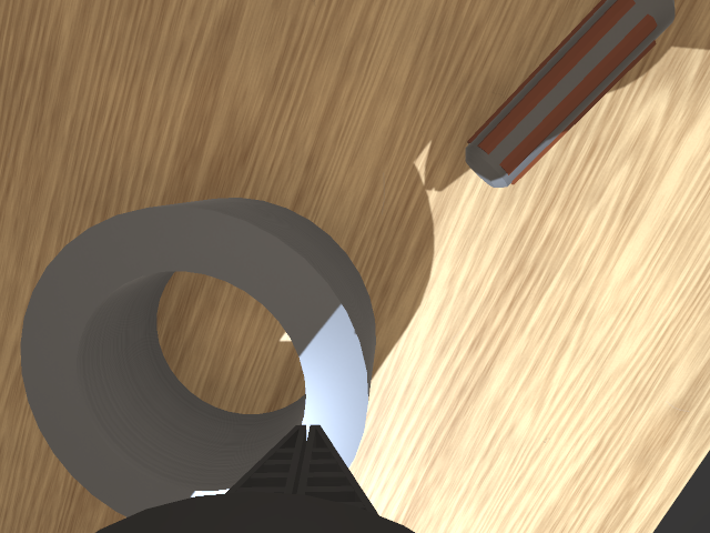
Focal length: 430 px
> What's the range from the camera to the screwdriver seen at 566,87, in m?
Around 0.134 m
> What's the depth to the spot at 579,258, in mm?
Around 165 mm
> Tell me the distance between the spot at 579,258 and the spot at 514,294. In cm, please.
Around 2.8 cm
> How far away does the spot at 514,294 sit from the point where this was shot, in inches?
Around 6.7 in
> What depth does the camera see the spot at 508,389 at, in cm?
Around 17.8 cm
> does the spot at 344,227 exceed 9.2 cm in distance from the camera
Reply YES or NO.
YES
